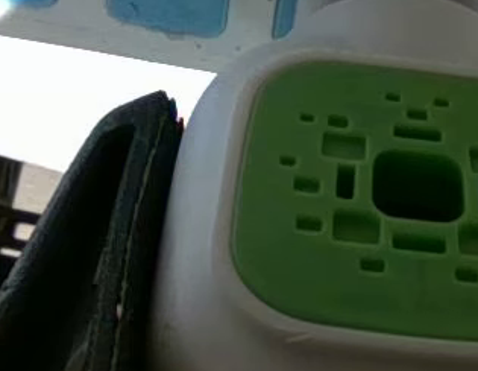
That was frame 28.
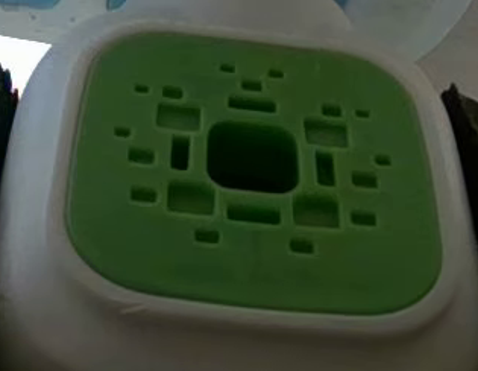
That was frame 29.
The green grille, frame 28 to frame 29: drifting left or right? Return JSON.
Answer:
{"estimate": "left"}
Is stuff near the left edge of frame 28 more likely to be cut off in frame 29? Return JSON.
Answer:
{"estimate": "yes"}
